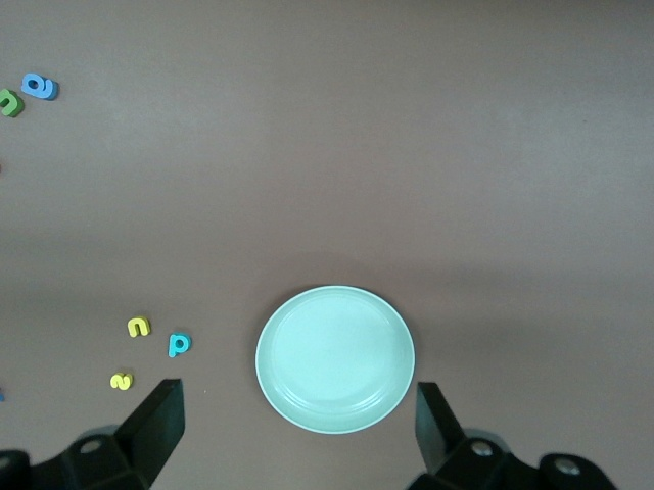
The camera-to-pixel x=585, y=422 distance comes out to 0.54 metres.
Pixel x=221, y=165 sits 0.47 metres from the camera.
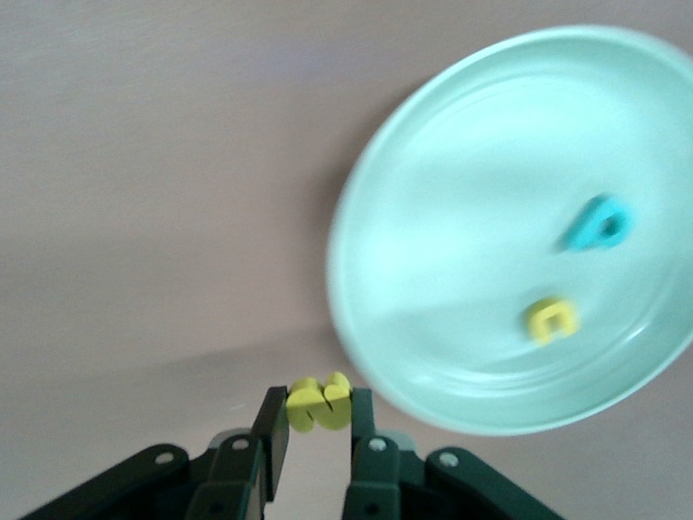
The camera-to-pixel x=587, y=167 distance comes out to 0.21 metres.
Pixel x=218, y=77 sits 0.18 metres from the camera.
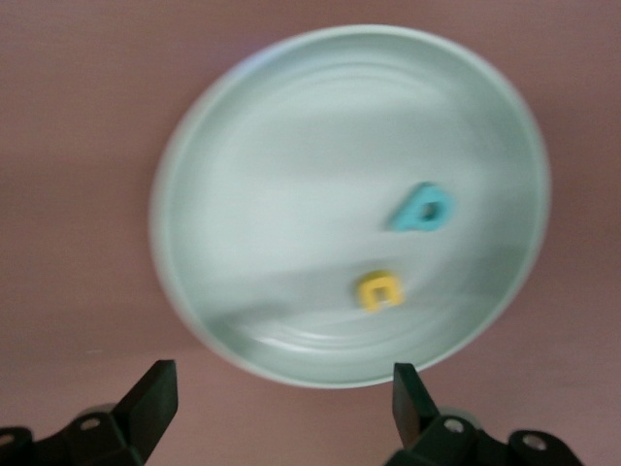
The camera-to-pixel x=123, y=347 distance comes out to 0.24 metres.
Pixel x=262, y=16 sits 0.17 metres from the camera.
